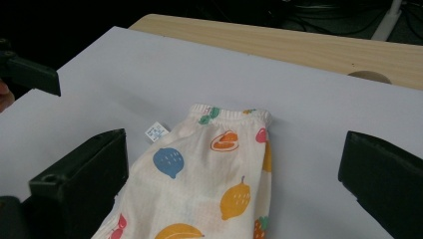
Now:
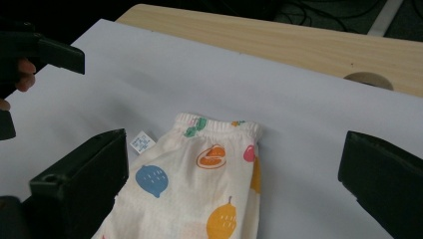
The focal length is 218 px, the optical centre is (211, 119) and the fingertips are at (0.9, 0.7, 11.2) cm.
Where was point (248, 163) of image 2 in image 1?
[260, 145]
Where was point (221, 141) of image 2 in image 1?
[234, 128]
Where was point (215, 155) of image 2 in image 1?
[228, 140]
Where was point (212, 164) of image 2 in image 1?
[226, 148]
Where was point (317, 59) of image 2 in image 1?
[321, 60]
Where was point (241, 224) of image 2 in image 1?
[255, 201]
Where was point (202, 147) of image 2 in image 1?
[215, 133]
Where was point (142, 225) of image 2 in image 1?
[158, 205]
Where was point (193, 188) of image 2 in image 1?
[207, 169]
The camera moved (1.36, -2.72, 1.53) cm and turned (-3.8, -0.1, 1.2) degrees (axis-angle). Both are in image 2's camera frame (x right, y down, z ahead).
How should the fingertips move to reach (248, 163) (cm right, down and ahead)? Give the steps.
Same point in image 1: (260, 145)
Lens distortion: small
Corrected for the turn = (260, 145) rotated by (3.8, 0.1, -1.2) degrees = (261, 129)
Disparity in y = 129 - 163 = -34 px
Pixels from centre = 129 - 119 = 10 px
Depth = (focal length * move down - pixels from centre * move ahead) / disparity = (218 * (-2.72) - 10 * 1.53) / (-34) = (-592.96 - 15.3) / (-34) = -608.26 / (-34) = 17.9 cm
Right of the camera = (x - centre x) * depth / focal length = (248 - 211) * 17.9 / 218 = 3.0 cm
Down from the camera = (y - centre y) * depth / focal length = (163 - 119) * 17.9 / 218 = 3.6 cm
From the fingertips = (right, down, depth) - fingertips = (3.0, 3.6, 17.9) - (0.9, 0.7, 11.2) = (2.1, 2.9, 6.7) cm
Between the fingers? no
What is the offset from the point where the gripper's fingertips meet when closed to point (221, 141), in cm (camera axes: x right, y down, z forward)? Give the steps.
Same point in image 1: (234, 128)
Lens distortion: small
Corrected for the turn = (234, 128) rotated by (3.8, 0.1, -1.2) degrees = (234, 113)
Disparity in y = 113 - 141 = -28 px
Pixels from centre = 113 - 119 = -6 px
Depth = (focal length * move down - pixels from centre * move ahead) / disparity = (218 * (-2.72) - (-6) * 1.53) / (-28) = (-592.96 - (-9.18)) / (-28) = -583.78 / (-28) = 20.8 cm
Right of the camera = (x - centre x) * depth / focal length = (221 - 211) * 20.8 / 218 = 1.0 cm
Down from the camera = (y - centre y) * depth / focal length = (141 - 119) * 20.8 / 218 = 2.1 cm
From the fingertips = (right, down, depth) - fingertips = (1.0, 2.1, 20.8) - (0.9, 0.7, 11.2) = (0.1, 1.4, 9.6) cm
Between the fingers? no
